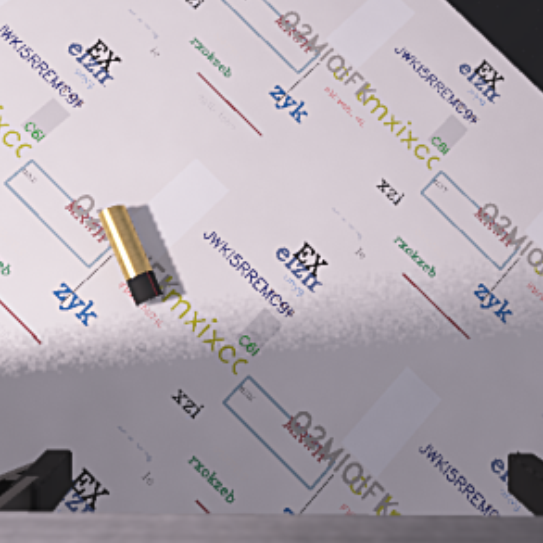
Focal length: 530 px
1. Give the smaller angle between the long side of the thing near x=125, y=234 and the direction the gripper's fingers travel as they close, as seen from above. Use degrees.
65
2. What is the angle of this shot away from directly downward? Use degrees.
12
